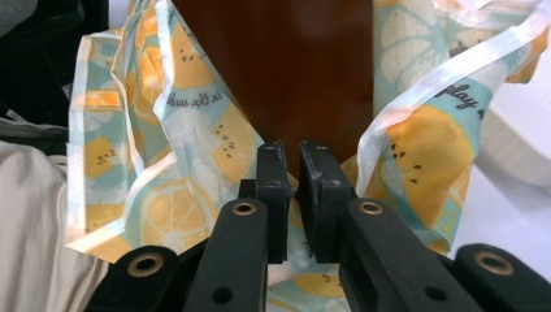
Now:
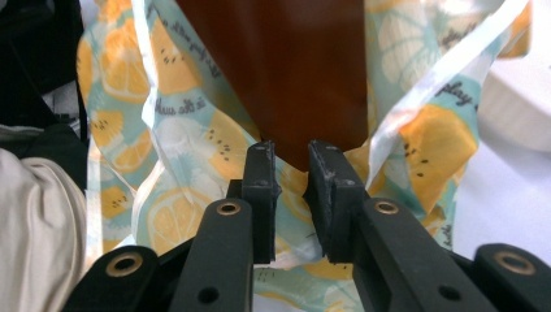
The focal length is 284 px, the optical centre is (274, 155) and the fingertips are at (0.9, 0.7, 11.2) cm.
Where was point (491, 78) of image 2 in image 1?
[491, 115]
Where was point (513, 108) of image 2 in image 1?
[511, 144]
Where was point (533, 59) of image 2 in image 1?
[534, 94]
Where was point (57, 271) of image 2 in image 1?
[82, 264]
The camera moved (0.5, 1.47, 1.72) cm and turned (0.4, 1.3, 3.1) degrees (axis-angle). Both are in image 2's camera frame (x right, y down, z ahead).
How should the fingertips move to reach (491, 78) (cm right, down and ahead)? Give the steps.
Same point in image 1: (491, 115)
Lens distortion: small
With the camera's turn undone = (491, 115) rotated by (-0.4, -1.3, -3.1) degrees = (478, 106)
Disparity in y = 106 - 78 = 28 px
Pixels from centre = 106 - 155 = -49 px
Depth = (focal length · move down - pixels from centre · move ahead) / disparity = (284 · 1.47 - (-49) · 1.72) / 28 = (417.48 - (-84.28)) / 28 = 501.76 / 28 = 17.9 cm
Right of the camera ≈ 13.9 cm
Down from the camera ≈ -4.9 cm
Offset = (right, down, depth) - fingertips = (13.9, -4.9, 17.9) - (0.9, 0.7, 11.2) = (13.0, -5.6, 6.7) cm
Between the fingers? no
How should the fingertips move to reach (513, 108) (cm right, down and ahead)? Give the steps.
Same point in image 1: (511, 144)
Lens distortion: small
With the camera's turn undone = (511, 144) rotated by (-0.4, -1.3, -3.1) degrees = (499, 134)
Disparity in y = 134 - 108 = 26 px
Pixels from centre = 134 - 155 = -21 px
Depth = (focal length · move down - pixels from centre · move ahead) / disparity = (284 · 1.47 - (-21) · 1.72) / 26 = (417.48 - (-36.12)) / 26 = 453.6 / 26 = 17.4 cm
Right of the camera ≈ 14.9 cm
Down from the camera ≈ -2.9 cm
Offset = (right, down, depth) - fingertips = (14.9, -2.9, 17.4) - (0.9, 0.7, 11.2) = (14.0, -3.6, 6.2) cm
Between the fingers? no
